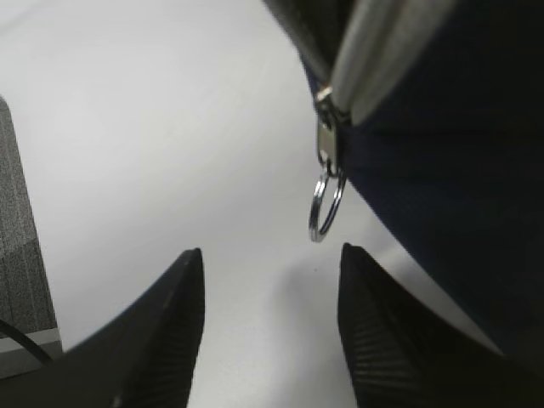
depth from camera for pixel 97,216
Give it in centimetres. about 21.6 centimetres
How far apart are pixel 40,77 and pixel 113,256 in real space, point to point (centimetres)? about 14.4 centimetres
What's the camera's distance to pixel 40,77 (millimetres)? about 272 millimetres
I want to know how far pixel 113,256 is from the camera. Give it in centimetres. about 20.4 centimetres
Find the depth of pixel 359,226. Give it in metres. about 0.179 metres
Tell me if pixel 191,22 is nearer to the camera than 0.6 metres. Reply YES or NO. YES
